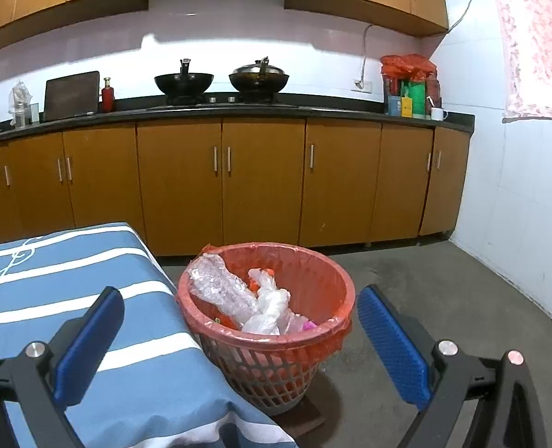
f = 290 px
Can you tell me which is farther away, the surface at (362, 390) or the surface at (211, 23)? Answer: The surface at (211, 23), it's more distant.
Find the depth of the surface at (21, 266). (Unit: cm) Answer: Maybe 38.7 cm.
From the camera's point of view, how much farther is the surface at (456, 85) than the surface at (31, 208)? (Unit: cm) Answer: The surface at (456, 85) is farther by 41.6 cm.
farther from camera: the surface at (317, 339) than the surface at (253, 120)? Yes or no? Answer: no
